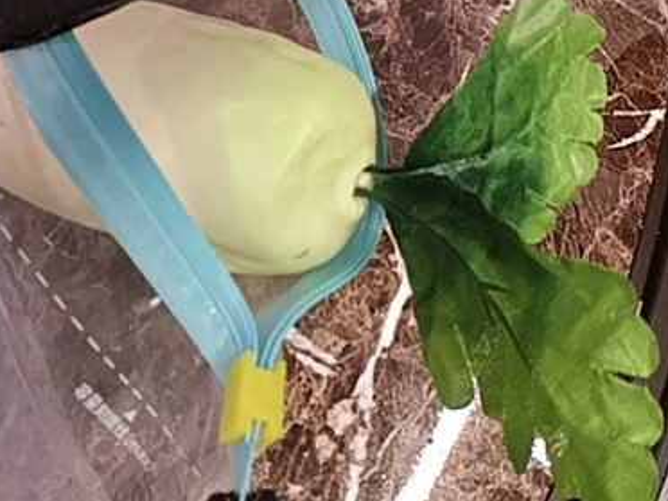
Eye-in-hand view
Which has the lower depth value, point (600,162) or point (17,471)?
point (17,471)
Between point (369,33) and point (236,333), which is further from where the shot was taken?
point (369,33)
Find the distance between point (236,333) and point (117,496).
~14.7cm
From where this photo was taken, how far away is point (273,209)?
~12.7cm
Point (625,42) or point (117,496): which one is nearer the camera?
point (117,496)
